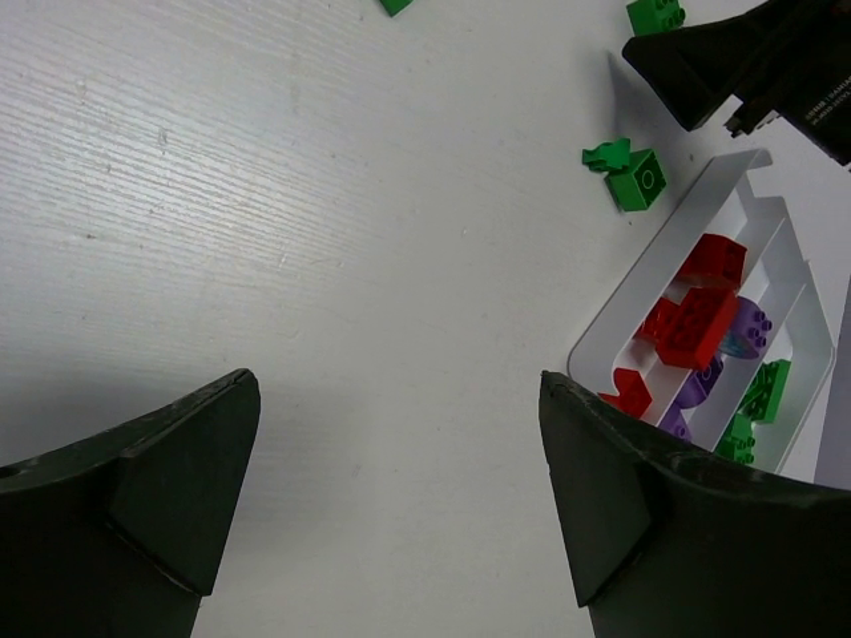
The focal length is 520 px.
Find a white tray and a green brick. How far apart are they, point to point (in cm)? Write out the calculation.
White tray: pixel (722, 185), depth ≈ 41.8 cm
Green brick: pixel (636, 185), depth ≈ 36.2 cm
Gap across the image ≈ 9.5 cm
Depth gap = 41.8 - 36.2 = 5.6 cm
Straight-line distance = √(gap across the image² + depth gap²) = √(9.5² + 5.6²) = 11.0 cm
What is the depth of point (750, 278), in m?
0.503
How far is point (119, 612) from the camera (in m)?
0.082
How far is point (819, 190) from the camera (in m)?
0.578
